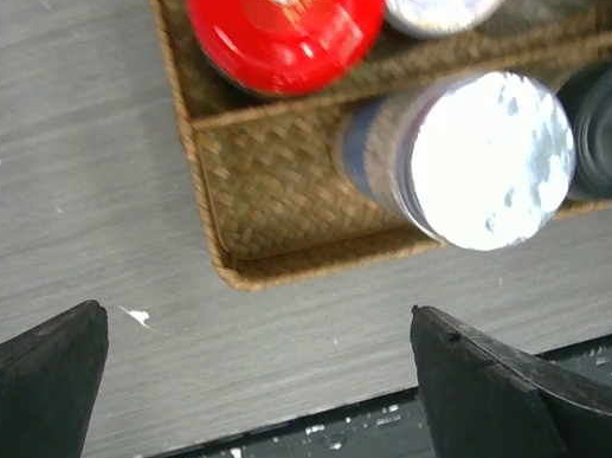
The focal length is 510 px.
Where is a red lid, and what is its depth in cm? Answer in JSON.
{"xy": [285, 18], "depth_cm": 16.5}
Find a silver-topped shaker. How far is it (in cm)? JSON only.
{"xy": [488, 159], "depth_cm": 16.4}
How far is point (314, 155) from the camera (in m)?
0.311
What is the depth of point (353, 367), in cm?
34.5
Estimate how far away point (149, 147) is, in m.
0.307
